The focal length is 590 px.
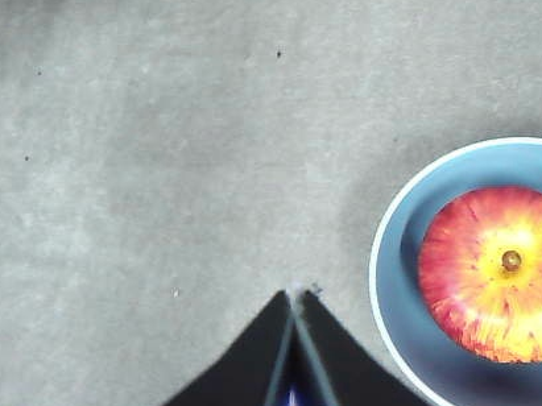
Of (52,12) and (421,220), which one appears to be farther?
(52,12)

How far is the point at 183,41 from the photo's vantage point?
431 mm

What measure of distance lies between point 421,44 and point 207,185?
0.161m

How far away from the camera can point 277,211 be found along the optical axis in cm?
36.5

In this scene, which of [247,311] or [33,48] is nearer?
[247,311]

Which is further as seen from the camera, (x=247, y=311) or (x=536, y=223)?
(x=247, y=311)

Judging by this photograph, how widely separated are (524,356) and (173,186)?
24.8 cm

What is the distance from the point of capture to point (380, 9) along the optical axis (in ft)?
1.199

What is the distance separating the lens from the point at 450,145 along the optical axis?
0.327 m

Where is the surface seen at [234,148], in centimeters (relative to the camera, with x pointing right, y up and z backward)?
(-2.4, 3.6, -39.0)

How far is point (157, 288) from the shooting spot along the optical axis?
0.390 metres

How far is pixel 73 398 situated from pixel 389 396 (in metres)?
0.359

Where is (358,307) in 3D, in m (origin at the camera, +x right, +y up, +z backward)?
(0.048, -0.058, -0.328)

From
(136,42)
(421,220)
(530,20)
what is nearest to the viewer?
(421,220)

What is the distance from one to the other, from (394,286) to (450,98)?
124mm

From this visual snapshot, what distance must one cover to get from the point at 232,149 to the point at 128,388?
0.540 feet

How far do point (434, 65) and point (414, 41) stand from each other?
0.021 meters

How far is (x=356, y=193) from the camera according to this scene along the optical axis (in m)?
0.344

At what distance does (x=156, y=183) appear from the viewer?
1.349 feet

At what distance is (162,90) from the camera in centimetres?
42.9

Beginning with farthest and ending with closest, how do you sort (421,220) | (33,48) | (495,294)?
(33,48) → (421,220) → (495,294)

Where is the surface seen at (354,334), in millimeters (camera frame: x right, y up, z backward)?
(46, -72, -326)

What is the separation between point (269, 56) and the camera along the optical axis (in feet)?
1.293
